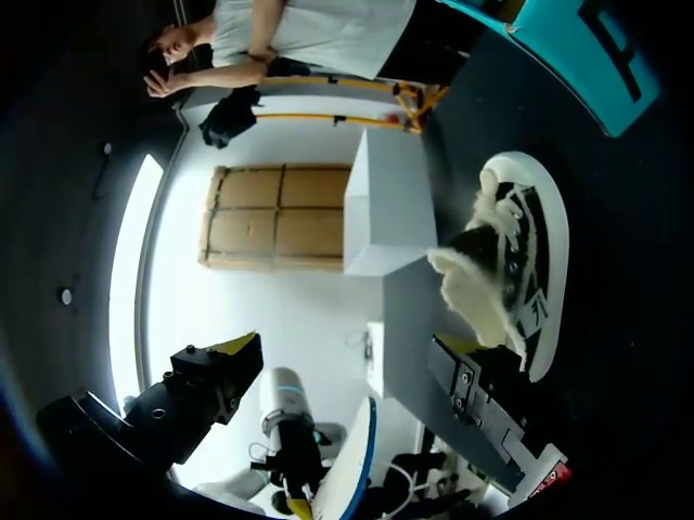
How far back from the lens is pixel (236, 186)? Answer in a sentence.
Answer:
It's roughly 1.58 meters from the lens.
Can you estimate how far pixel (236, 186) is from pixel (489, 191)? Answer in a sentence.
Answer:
The distance is about 1.78 meters.
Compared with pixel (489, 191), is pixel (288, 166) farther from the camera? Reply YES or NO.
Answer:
YES
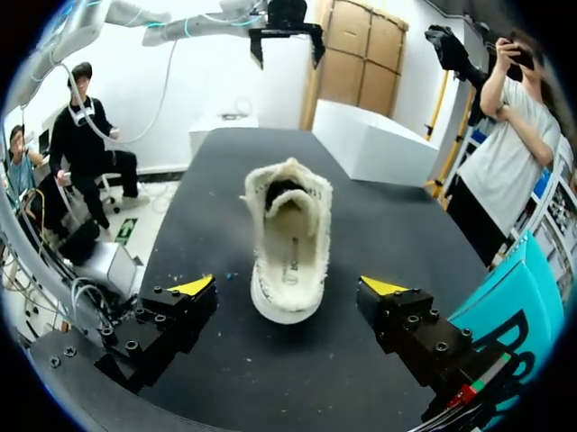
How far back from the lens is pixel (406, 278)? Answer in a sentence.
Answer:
It's roughly 0.24 meters from the lens.
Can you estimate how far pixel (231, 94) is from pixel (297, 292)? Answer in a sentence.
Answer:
The distance is about 1.53 meters.
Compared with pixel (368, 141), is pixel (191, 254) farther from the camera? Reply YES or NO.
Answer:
NO
